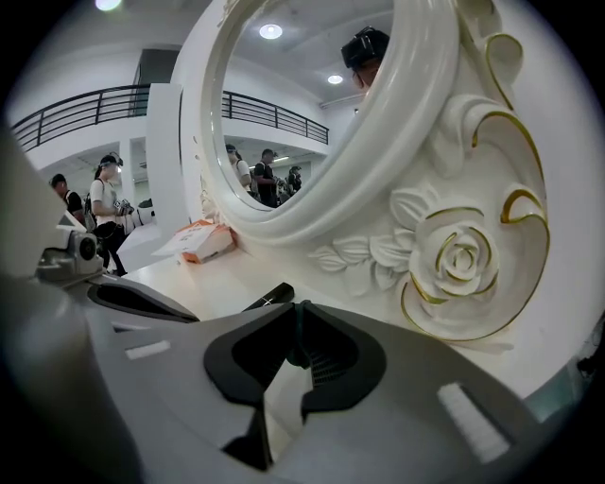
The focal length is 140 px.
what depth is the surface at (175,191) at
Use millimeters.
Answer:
811 mm.
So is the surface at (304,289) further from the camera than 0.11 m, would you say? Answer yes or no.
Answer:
yes
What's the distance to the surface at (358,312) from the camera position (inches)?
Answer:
Looks like 5.6 in.
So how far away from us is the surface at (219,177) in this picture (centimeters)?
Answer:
29.9 cm or so.
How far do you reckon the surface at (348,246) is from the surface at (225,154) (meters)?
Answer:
Roughly 0.382 m in a straight line.
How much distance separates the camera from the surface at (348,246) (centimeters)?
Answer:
Its depth is about 13.1 cm.
